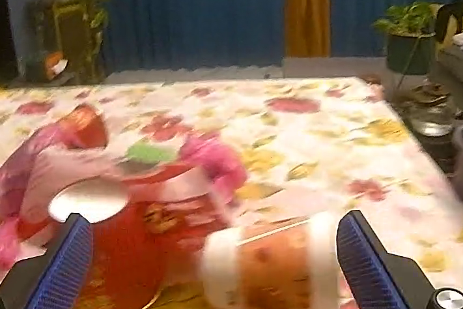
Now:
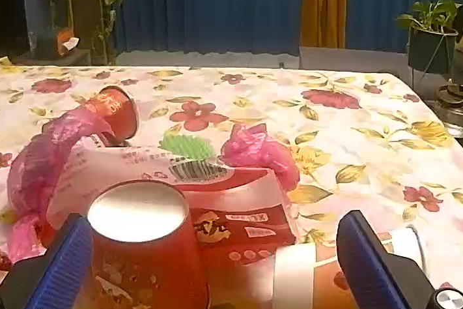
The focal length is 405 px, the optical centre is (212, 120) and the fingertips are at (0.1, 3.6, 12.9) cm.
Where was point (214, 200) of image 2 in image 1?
[155, 192]
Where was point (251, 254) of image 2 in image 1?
[195, 241]
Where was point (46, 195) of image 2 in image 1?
[23, 197]
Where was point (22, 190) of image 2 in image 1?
[4, 195]
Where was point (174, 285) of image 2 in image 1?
[123, 265]
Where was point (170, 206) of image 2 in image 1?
[114, 197]
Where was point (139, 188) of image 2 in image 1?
[90, 183]
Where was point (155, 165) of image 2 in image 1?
[104, 164]
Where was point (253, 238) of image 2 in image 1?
[194, 225]
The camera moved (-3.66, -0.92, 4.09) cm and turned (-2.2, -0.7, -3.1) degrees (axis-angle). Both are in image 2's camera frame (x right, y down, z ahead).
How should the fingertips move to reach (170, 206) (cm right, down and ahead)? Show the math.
Match in image 1: (114, 197)
Lens distortion: small
Without the rotation = (114, 197) rotated by (2.2, 0.7, 3.1) degrees = (116, 176)
Shift in x = 116 − 170 = -54 px
Pixels from centre = 116 − 212 = -96 px
Depth = (focal length × move right − pixels from centre × move ahead) / shift = (405 × (-3.66) − (-96) × 4.09) / (-54) = (-1482.3 − (-392.64)) / (-54) = -1089.66 / (-54) = 20.2 cm
Right of the camera = (x − centre x) × depth / focal length = (170 − 212) × 20.2 / 405 = -2.1 cm
Down from the camera = (y − centre y) × depth / focal length = (206 − 120) × 20.2 / 405 = 4.3 cm
From the fingertips = (right, down, depth) − fingertips = (-2.1, 4.3, 20.2) − (0.1, 3.6, 12.9) = (-2.2, 0.7, 7.3) cm
Between the fingers? no
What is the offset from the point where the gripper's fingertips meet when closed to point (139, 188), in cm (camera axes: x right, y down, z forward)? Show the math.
Match in image 1: (90, 183)
Lens distortion: too large to triangulate
Depth ≈ 20.5 cm
Right of the camera = (x − centre x) × depth / focal length = (139 − 212) × 20.5 / 405 = -3.7 cm
Down from the camera = (y − centre y) × depth / focal length = (188 − 120) × 20.5 / 405 = 3.4 cm
From the fingertips = (right, down, depth) − fingertips = (-3.7, 3.4, 20.5) − (0.1, 3.6, 12.9) = (-3.8, -0.2, 7.6) cm
Between the fingers? no
